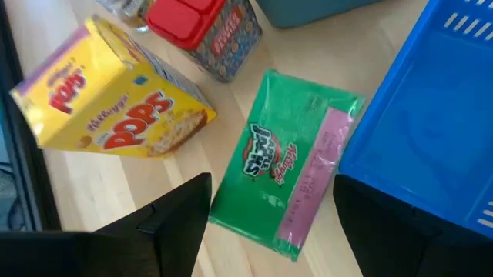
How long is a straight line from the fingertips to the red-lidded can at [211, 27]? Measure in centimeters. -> 12.1 centimeters
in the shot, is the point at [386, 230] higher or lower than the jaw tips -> Lower
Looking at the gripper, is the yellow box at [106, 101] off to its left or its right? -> Left
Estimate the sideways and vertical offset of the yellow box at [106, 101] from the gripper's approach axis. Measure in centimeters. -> Left 8.9 centimeters and up 2.9 centimeters
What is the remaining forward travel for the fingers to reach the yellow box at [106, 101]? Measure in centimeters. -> 4.0 centimeters
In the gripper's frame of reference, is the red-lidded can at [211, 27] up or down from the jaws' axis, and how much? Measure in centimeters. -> Up 7.1 centimeters
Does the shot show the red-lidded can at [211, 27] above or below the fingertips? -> Above
